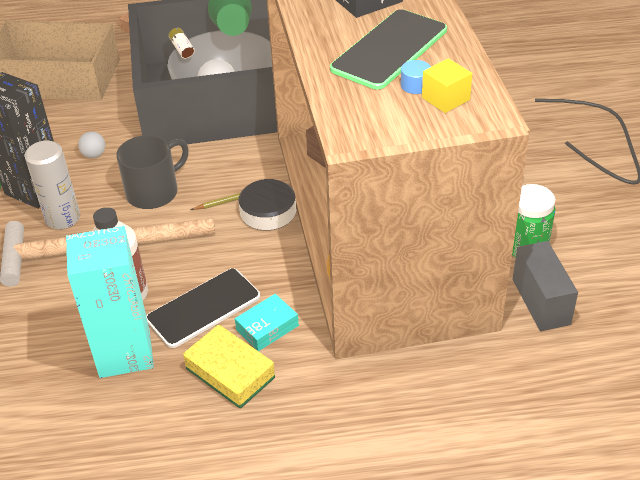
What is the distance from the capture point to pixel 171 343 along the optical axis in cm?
128.8

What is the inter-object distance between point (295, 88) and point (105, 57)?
0.395 m

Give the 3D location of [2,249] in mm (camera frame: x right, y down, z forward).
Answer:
(-469, 14, 1441)

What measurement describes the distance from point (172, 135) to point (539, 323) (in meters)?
0.670

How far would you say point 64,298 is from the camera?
1365 millimetres

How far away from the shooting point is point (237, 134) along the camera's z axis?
1.608 m

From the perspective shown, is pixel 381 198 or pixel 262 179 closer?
pixel 381 198

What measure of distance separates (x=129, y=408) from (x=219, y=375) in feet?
0.400

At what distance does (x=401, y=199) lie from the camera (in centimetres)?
109.6

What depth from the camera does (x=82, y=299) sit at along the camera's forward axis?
1158 millimetres

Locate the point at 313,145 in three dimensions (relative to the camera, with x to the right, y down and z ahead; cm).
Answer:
(-1.0, -14.7, 151.9)

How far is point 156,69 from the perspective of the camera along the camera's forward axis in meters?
1.758

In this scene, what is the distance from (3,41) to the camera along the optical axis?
174.8cm

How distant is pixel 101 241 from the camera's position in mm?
1163

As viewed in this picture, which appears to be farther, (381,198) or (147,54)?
(147,54)

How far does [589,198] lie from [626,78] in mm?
332

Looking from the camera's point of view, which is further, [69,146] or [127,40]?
[127,40]

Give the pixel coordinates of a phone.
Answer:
(388, 49)

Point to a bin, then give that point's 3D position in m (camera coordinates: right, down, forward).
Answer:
(60, 48), at (-0.474, -0.350, 1.782)
